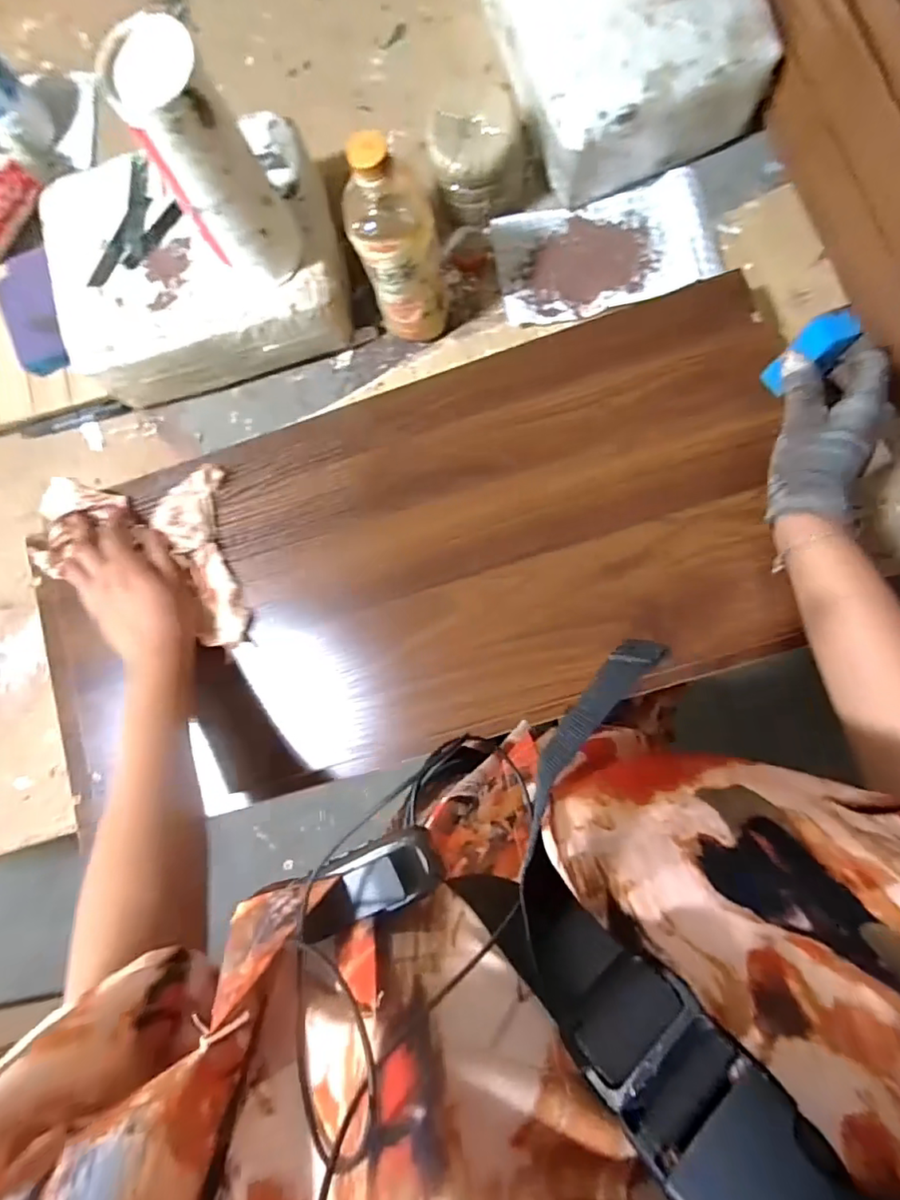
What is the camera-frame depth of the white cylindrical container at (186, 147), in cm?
43.9
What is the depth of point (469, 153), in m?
0.530
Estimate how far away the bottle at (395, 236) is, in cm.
50.2
